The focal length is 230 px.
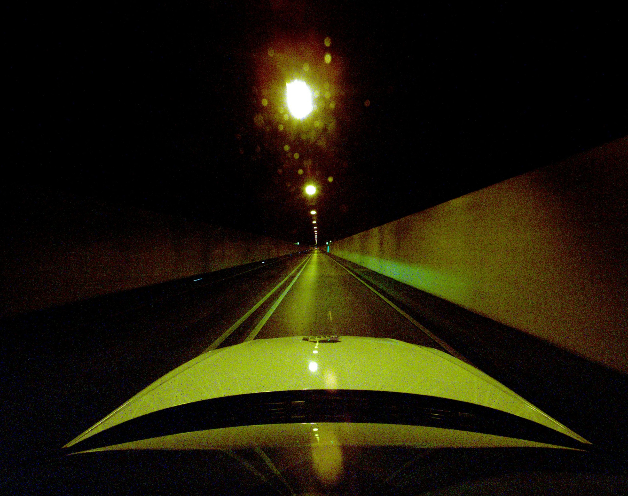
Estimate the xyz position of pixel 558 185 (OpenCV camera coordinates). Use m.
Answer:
(3.41, -0.86, 3.33)

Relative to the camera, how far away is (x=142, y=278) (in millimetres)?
8198

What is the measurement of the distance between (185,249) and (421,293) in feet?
32.8

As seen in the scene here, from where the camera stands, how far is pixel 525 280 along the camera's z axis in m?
3.82

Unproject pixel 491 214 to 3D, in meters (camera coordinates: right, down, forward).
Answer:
(3.41, -0.62, 4.63)

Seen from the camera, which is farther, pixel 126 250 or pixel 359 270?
pixel 359 270

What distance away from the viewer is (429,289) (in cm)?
728

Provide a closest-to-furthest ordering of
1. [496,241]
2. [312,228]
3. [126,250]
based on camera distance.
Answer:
[496,241], [126,250], [312,228]

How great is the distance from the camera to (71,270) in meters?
5.83

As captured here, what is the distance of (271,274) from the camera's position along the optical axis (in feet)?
44.5

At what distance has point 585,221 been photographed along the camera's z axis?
2984 millimetres

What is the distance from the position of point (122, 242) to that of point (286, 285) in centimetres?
557

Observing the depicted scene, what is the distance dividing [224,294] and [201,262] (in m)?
5.46

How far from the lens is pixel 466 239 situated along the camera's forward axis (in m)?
5.41

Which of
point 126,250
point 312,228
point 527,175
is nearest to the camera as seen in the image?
point 527,175

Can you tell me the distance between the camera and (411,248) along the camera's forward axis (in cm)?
865

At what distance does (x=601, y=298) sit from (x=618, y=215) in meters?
0.97

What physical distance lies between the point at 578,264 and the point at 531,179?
147 cm

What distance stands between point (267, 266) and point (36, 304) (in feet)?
46.4

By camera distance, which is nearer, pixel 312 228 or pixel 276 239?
pixel 276 239

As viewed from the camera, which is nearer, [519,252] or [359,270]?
[519,252]

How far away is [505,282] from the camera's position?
424cm

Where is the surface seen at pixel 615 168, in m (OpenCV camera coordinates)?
(3.40, -0.88, 2.69)
